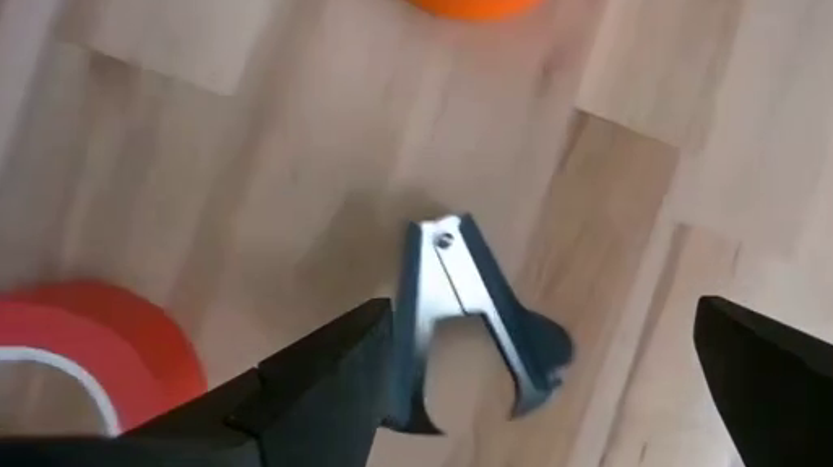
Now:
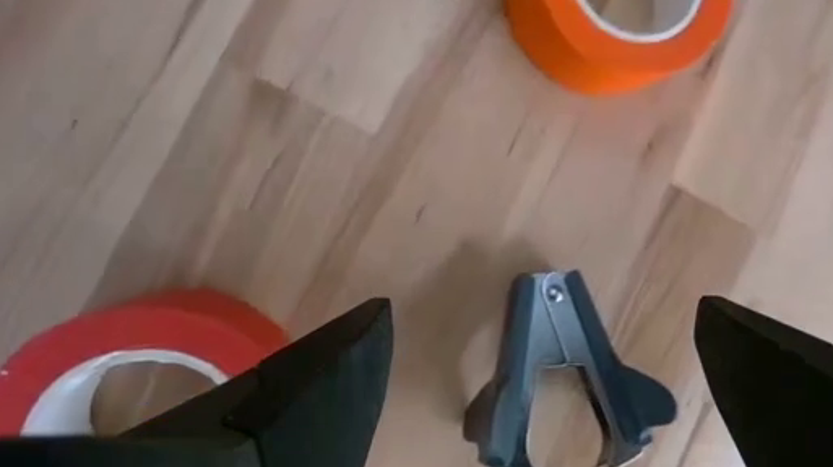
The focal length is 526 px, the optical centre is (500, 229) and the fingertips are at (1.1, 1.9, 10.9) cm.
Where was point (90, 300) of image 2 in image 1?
out of view
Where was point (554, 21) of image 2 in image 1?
out of view
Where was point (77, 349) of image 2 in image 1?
out of view
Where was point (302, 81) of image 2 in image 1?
[143, 50]
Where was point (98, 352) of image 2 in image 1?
out of view
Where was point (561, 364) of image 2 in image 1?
[458, 313]
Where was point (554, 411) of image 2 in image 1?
[454, 362]
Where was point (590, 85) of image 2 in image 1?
[467, 9]
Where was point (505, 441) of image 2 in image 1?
[399, 400]
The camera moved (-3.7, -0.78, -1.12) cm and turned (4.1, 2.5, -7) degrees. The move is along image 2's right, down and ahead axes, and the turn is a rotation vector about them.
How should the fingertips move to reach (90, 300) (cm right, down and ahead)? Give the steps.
Same point in image 1: out of view, so can't triangulate
Depth by eye ≈ 13.2 cm
Right of the camera ≈ -10.5 cm
Down from the camera ≈ 1.8 cm
From the fingertips = (right, down, depth) - fingertips = (-10.5, 1.8, 13.2) - (1.1, 1.9, 10.9) = (-11.6, -0.1, 2.3) cm
Would the fingertips close on that exact spot? no
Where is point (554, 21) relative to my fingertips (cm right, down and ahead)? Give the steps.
Same point in image 1: out of view, so can't triangulate
Depth by eye ≈ 13.7 cm
Right of the camera = (x - centre x) · depth / focal length = (554 - 500) · 13.7 / 526 = 1.4 cm
Down from the camera = (y - centre y) · depth / focal length = (21 - 229) · 13.7 / 526 = -5.4 cm
From the fingertips = (right, down, depth) - fingertips = (1.4, -5.4, 13.7) - (1.1, 1.9, 10.9) = (0.3, -7.3, 2.8) cm
Would the fingertips close on that exact spot? no
